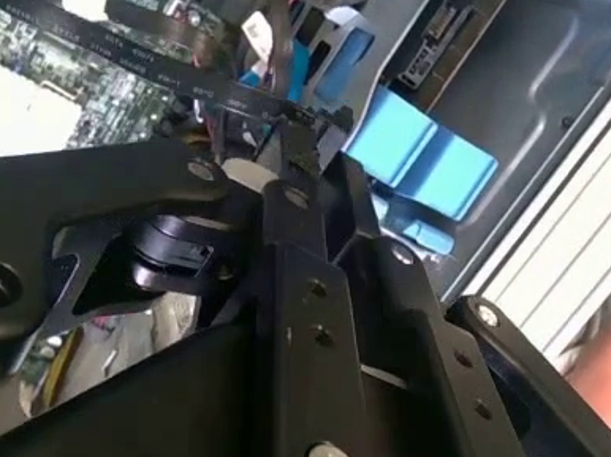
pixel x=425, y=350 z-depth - 9.2 cm.
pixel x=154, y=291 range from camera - 11.1 cm.
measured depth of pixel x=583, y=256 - 48.6 cm.
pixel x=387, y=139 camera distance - 20.2 cm.
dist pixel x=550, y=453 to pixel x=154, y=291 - 7.0 cm.
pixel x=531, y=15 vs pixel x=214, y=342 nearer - Pixel x=214, y=342.
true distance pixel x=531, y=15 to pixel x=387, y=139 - 10.9 cm.
